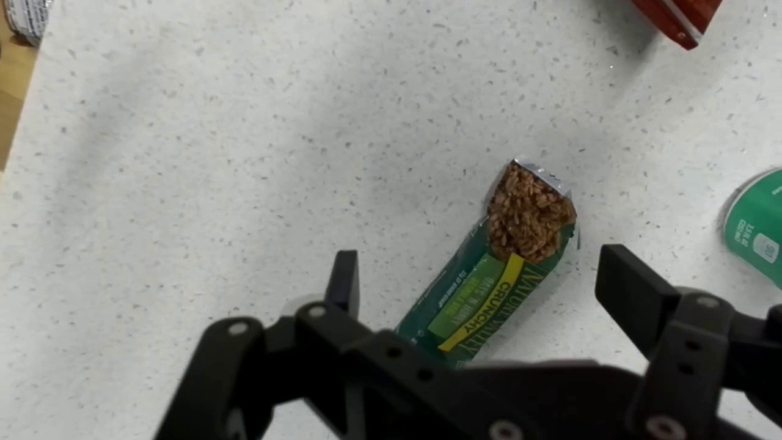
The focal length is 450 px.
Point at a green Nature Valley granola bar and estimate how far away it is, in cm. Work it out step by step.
Location: (506, 257)
Edges: (461, 245), (530, 292)
Size in the image = √((530 − 461)² + (292 − 245)²) = 83 px
Actual size ≈ 4.2 cm
Distance = focal length × actual size ÷ size in the image = 450 × 4.2 ÷ 83 = 22.8 cm
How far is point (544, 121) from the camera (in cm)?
21.0
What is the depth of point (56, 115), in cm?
19.3
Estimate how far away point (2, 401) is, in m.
0.26
